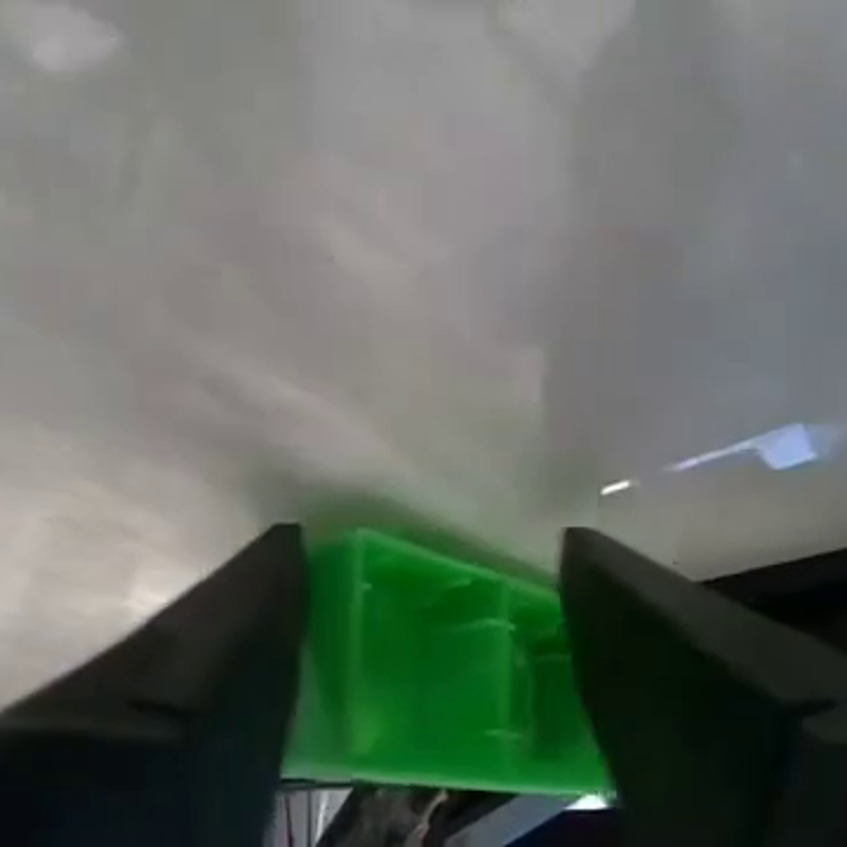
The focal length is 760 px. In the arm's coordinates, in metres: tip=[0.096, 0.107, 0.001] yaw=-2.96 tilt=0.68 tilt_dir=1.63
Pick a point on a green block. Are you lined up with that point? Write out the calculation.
Green block: at (431, 671)
Spot straight below the gripper: (441, 553)
Error right in the picture ≈ 0.000 m
Error up in the picture ≈ -0.004 m
Picture right, in the arm's axes = (cos(yaw), sin(yaw)) = (cos(-2.96), sin(-2.96)) = (-0.984, -0.181)
Picture up, in the arm's axes = (-sin(yaw), cos(yaw)) = (0.181, -0.984)
Move = error right × picture right + error up × picture up = 0.000 × (-0.984, -0.181) + (-0.004) × (0.181, -0.984) = (-0.001, 0.004) m
Target = tip + move = (0.096, 0.107) + (-0.001, 0.004) = (0.095, 0.111) m
Distance to move = √((-0.001)² + 0.004²) = 0.004 m
Lined up (within 0.02 m)? 0.004 < 0.02, so yes
